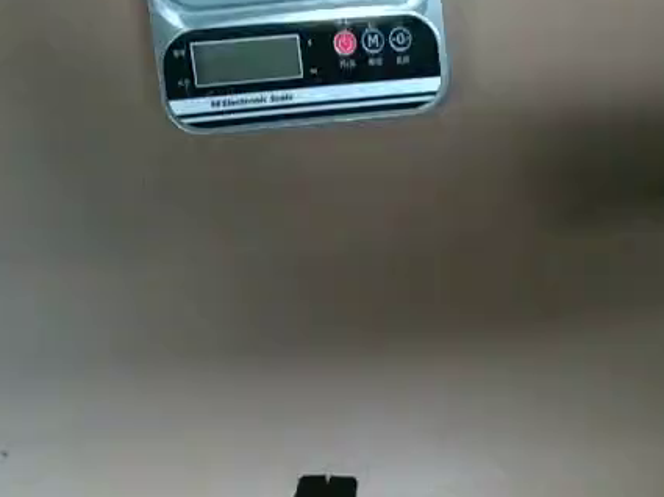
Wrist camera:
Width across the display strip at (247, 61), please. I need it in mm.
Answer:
23 mm
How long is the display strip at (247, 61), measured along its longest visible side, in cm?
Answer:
5.4 cm
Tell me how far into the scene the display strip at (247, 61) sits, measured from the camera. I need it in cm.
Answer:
30.4 cm
